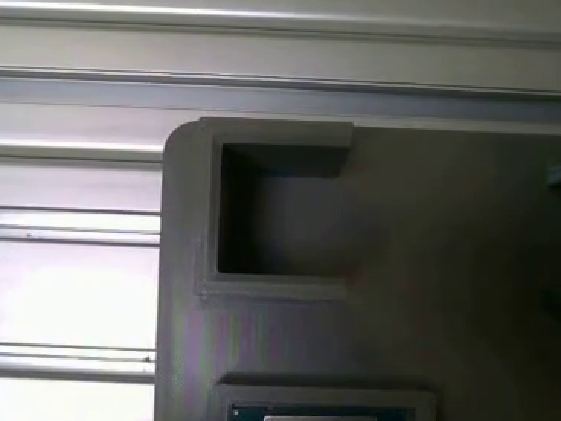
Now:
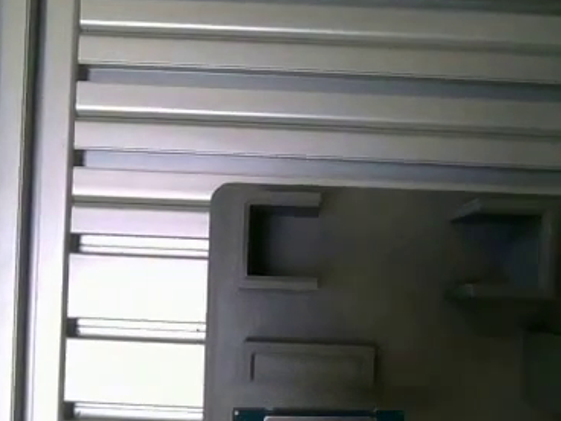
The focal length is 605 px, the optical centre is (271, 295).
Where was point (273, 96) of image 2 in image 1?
out of view
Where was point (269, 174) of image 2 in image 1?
[260, 110]
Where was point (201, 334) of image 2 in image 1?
[150, 367]
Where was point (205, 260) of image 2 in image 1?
[155, 248]
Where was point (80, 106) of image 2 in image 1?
out of view
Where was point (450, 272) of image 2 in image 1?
[554, 267]
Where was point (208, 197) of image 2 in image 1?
[159, 147]
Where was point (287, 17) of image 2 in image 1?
out of view
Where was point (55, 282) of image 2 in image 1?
out of view
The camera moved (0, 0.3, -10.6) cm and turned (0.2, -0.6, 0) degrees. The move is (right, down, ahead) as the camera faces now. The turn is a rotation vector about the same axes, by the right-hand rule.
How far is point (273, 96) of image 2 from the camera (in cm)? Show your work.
In image 1: out of view, so can't triangulate
Depth ~ 27.9 cm
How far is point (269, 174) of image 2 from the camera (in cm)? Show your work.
In image 1: (260, 110)
Lens distortion: small
Corrected for the turn = (260, 110) rotated by (-0.2, 0.6, 0) degrees = (266, 112)
Disparity in y = 112 - 174 = -62 px
Pixels from centre = 112 - 295 = -183 px
Depth = (focal length * move down - pixels from centre * move ahead) / disparity = (605 * 0.3 - (-183) * (-10.6)) / (-62) = (181.5 - 1939.8) / (-62) = -1758.3 / (-62) = 28.4 cm
